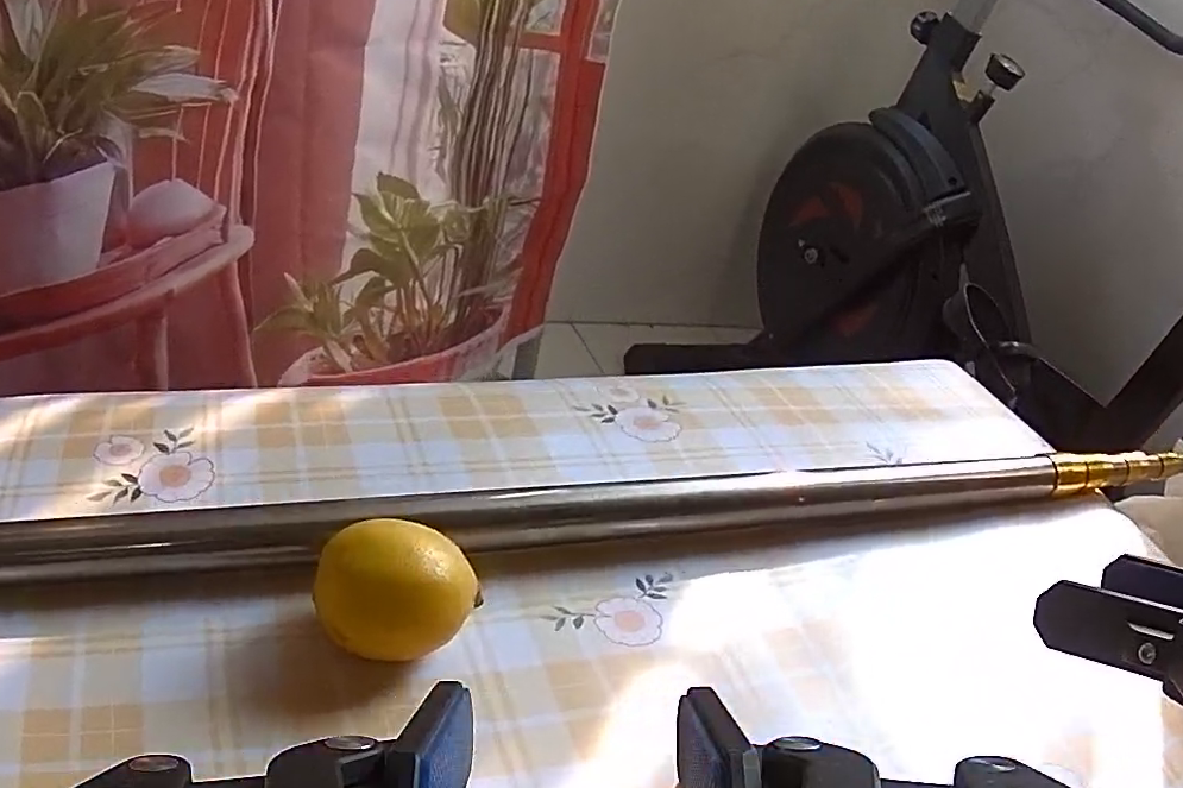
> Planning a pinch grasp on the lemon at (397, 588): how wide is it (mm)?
61 mm
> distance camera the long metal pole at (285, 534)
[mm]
361 mm
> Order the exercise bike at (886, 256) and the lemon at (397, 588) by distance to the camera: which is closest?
the lemon
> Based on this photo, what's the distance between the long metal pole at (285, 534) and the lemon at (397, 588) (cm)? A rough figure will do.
7 cm
